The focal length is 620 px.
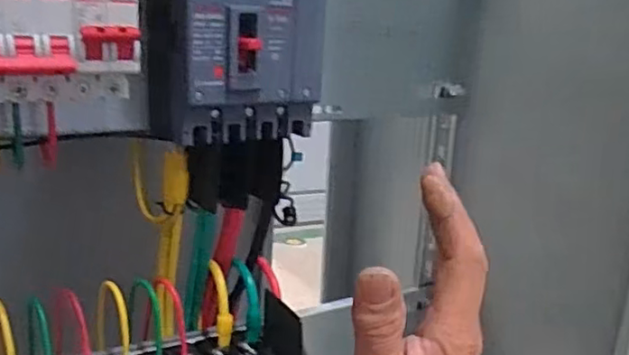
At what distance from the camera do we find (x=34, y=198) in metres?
0.638

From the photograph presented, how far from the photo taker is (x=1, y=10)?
0.313 meters

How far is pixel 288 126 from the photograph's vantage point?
441mm

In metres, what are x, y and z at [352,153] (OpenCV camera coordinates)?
(0.038, -0.026, 0.731)

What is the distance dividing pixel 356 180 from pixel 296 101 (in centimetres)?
32.1

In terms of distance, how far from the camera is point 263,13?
397 mm

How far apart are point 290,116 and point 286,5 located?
0.241 feet

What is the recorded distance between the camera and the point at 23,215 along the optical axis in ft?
2.078

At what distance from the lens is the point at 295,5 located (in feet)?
1.349

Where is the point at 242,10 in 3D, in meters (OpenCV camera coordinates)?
(-0.046, -0.099, 0.388)

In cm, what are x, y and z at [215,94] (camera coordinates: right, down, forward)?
(-6.4, -5.1, 39.2)

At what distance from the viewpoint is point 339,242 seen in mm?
752

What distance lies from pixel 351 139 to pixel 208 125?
1.130 ft

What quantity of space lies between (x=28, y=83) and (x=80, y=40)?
0.043 m

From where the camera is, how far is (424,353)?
1.049 ft

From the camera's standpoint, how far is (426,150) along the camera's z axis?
614 millimetres

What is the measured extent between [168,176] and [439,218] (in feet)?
0.636
